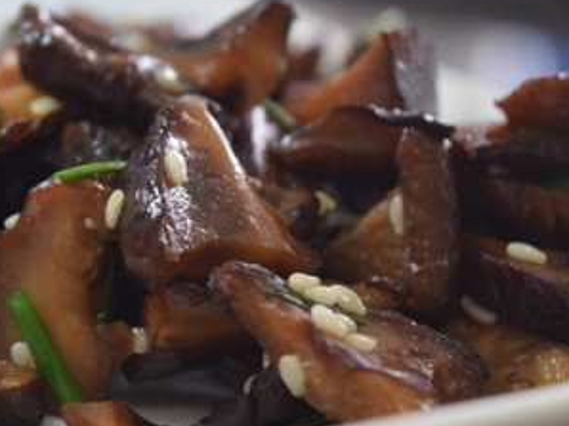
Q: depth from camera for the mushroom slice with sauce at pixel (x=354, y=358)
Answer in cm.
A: The depth is 14.6 centimeters.
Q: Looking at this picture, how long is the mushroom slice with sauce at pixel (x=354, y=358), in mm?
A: It's 24 millimeters long.
